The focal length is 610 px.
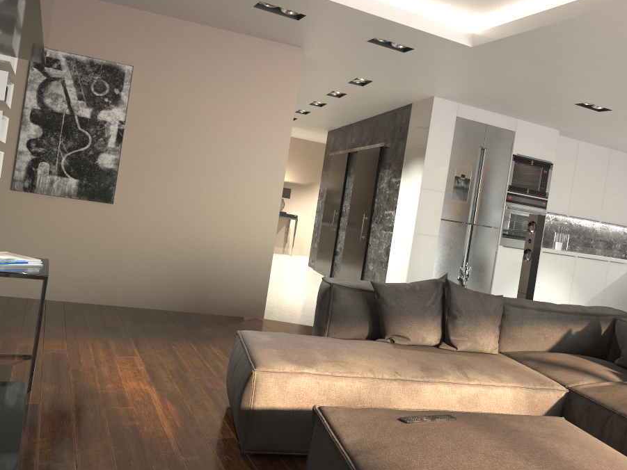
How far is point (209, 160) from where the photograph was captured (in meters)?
5.49

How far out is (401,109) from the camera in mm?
7579

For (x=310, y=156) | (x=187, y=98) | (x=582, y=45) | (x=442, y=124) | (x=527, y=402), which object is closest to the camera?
(x=527, y=402)

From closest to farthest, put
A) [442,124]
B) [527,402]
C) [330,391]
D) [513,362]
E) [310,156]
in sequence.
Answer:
[330,391] → [527,402] → [513,362] → [442,124] → [310,156]

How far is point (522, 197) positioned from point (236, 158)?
12.0 feet

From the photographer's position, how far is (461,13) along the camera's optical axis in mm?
4479

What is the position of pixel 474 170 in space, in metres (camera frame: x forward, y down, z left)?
(6.95, -0.75, -1.86)

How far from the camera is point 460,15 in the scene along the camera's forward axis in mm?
4524

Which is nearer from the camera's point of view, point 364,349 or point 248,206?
point 364,349

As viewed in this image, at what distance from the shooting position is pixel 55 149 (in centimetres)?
519

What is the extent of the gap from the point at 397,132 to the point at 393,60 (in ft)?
7.31

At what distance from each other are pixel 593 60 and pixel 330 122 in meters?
5.87

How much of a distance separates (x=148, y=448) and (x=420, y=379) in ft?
3.87

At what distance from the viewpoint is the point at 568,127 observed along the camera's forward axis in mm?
7117

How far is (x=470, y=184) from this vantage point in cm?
695

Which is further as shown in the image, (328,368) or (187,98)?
(187,98)

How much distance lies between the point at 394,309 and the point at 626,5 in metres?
2.20

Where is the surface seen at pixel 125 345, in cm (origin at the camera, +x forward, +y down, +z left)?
(416, 72, 122)

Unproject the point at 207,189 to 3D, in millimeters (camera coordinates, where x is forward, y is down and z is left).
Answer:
(5507, -402, 921)

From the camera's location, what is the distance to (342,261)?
911 centimetres

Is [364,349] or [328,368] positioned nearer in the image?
[328,368]

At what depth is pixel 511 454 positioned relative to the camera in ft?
5.79

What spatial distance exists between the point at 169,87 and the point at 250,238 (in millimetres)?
1478
